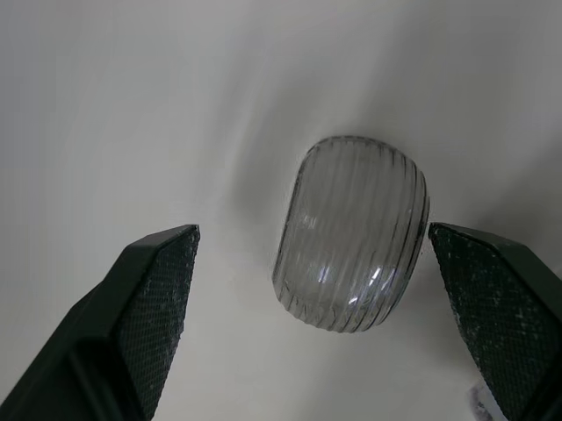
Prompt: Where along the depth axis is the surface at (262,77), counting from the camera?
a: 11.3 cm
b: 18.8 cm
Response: a

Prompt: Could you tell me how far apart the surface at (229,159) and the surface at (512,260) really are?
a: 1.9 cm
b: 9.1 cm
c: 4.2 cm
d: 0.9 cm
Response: b

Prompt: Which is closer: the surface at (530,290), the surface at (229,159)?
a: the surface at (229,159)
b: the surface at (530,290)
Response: b

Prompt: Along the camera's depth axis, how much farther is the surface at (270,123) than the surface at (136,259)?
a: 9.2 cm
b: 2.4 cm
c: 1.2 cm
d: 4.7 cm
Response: d

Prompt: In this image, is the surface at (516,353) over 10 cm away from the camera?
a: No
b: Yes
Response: a

